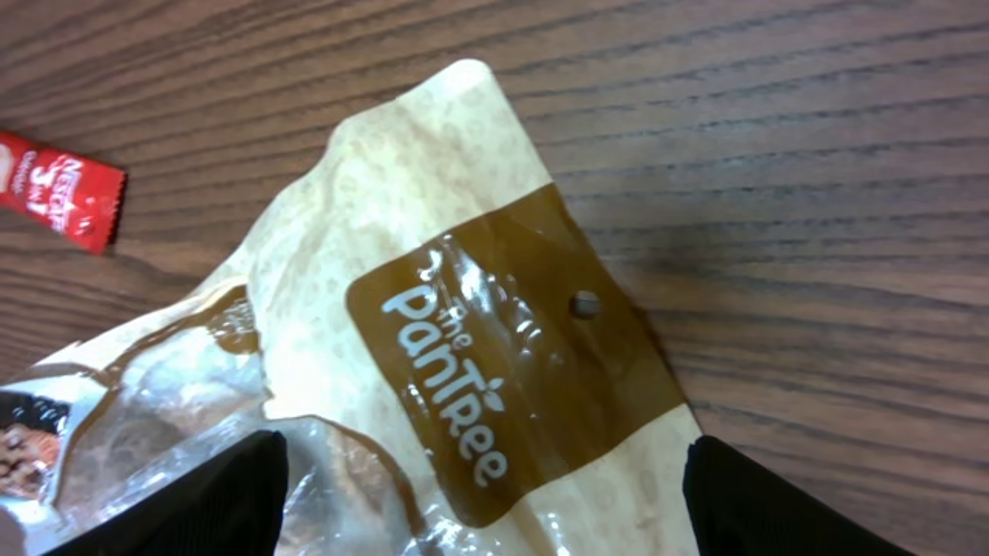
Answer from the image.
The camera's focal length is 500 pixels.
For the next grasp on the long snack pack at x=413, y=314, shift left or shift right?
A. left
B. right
A
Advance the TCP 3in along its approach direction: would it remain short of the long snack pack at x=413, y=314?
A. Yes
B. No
B
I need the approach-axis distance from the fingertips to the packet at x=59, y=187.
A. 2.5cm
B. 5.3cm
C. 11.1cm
C
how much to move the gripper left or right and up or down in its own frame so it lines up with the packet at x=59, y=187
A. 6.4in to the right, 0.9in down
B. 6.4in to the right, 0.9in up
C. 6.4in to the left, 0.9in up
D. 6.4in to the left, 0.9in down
C
